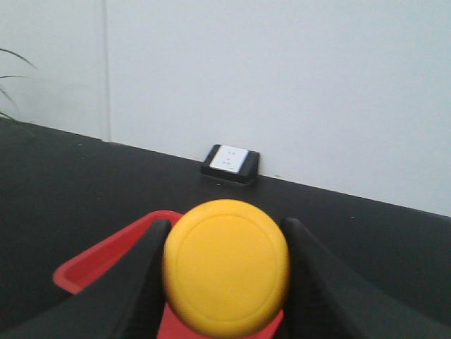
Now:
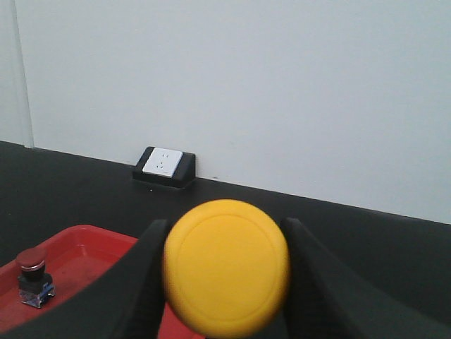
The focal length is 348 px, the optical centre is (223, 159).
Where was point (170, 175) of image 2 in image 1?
[236, 171]
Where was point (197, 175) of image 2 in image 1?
[260, 173]
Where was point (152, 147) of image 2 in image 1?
[219, 145]
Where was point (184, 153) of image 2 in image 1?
[249, 151]
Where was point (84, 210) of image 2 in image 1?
[161, 199]
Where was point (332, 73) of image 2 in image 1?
[402, 77]
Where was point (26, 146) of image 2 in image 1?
[103, 140]
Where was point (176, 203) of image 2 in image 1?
[243, 197]
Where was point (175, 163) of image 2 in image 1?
[241, 160]
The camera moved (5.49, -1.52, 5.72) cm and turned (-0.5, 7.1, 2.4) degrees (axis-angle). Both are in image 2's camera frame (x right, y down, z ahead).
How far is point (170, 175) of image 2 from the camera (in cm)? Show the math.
Match in image 1: (236, 171)
Lens distortion: small
Corrected for the turn = (236, 171) rotated by (0.5, -7.1, -2.4) degrees = (193, 168)
Parallax in x = 193 - 170 = 23 px
Pixels from centre = 193 - 223 = -30 px
Depth = (focal length × move right - pixels from centre × move ahead) / parallax = (348 × 5.49 - (-30) × 5.72) / 23 = (1910.52 - (-171.6)) / 23 = 2082.12 / 23 = 90.5 cm
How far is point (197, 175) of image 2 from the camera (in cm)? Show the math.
Match in image 1: (260, 173)
Lens distortion: small
Corrected for the turn = (260, 173) rotated by (0.5, -7.1, -2.4) degrees = (217, 169)
Parallax in x = 217 - 197 = 20 px
Pixels from centre = 217 - 223 = -6 px
Depth = (focal length × move right - pixels from centre × move ahead) / parallax = (348 × 5.49 - (-6) × 5.72) / 20 = (1910.52 - (-34.32)) / 20 = 1944.84 / 20 = 97.2 cm
